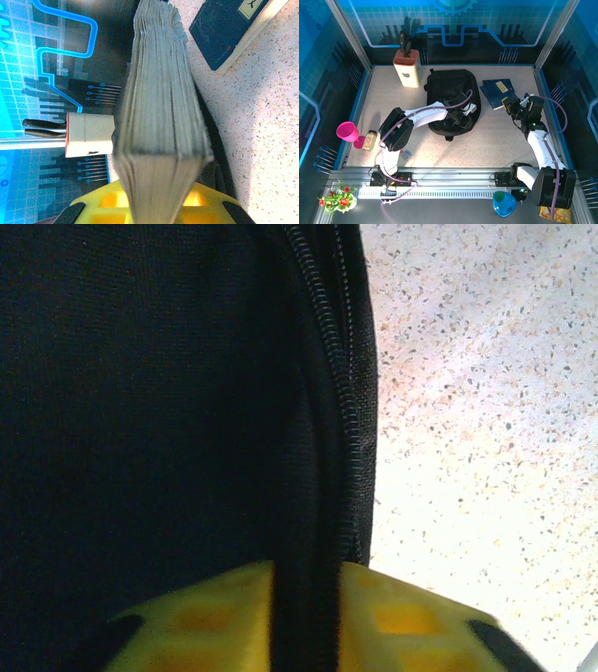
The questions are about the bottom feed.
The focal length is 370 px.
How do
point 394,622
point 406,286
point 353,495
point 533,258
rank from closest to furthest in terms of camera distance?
point 394,622, point 353,495, point 406,286, point 533,258

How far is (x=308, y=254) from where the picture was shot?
0.388 feet

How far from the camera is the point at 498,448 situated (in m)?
0.18

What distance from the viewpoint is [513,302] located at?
181 millimetres

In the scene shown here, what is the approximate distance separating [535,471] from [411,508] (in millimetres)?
79

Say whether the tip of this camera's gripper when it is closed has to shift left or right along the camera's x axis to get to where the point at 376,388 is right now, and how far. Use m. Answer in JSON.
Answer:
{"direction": "right", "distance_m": 0.029}

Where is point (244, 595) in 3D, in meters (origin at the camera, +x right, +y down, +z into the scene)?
(-0.011, 0.029, 0.071)

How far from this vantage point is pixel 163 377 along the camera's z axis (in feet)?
0.42

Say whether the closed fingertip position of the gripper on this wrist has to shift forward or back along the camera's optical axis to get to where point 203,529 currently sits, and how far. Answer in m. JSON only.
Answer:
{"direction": "forward", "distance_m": 0.039}

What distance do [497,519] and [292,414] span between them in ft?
0.44

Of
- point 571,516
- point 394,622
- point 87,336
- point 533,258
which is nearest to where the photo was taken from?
point 394,622

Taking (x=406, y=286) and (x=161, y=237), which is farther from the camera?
(x=406, y=286)

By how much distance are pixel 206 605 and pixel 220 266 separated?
4.58 inches

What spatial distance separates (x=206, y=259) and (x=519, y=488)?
0.609ft

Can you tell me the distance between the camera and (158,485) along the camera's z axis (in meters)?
0.13

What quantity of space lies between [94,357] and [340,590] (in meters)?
0.11

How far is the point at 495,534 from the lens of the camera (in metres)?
0.19

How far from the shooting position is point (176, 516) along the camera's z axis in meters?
0.13

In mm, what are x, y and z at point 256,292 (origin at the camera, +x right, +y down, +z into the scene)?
(-16, -57, 134)

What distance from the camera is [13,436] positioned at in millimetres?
116

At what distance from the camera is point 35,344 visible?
0.12m

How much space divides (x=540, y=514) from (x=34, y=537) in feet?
0.77

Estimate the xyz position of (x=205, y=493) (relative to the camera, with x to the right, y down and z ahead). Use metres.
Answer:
(-0.034, 0.017, 0.133)

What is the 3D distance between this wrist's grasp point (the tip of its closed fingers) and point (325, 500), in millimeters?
23

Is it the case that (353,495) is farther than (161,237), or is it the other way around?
(161,237)

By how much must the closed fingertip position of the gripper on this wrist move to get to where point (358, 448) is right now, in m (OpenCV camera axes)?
(0.016, -0.034, 0.012)

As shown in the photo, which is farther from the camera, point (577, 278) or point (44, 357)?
point (577, 278)
